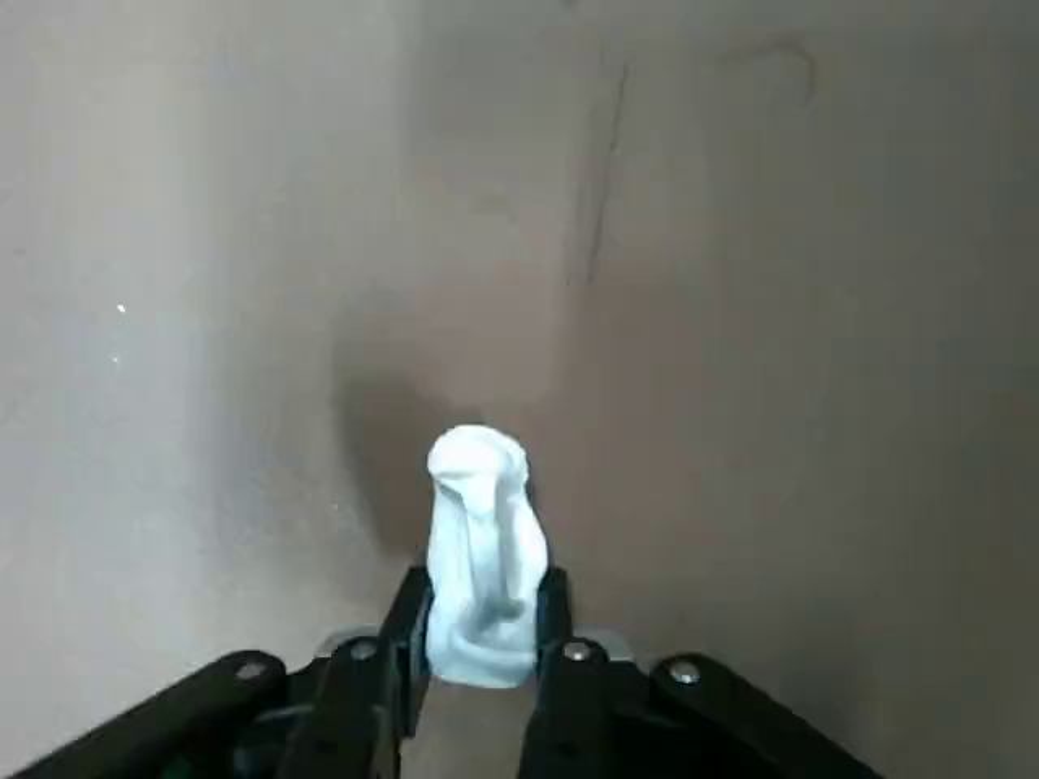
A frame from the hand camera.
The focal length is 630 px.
the modeling clay sample actual length ... 0.059 metres.
estimated width of the modeling clay sample ... 0.027 metres.
the modeling clay sample depth (from camera) ... 0.136 metres.
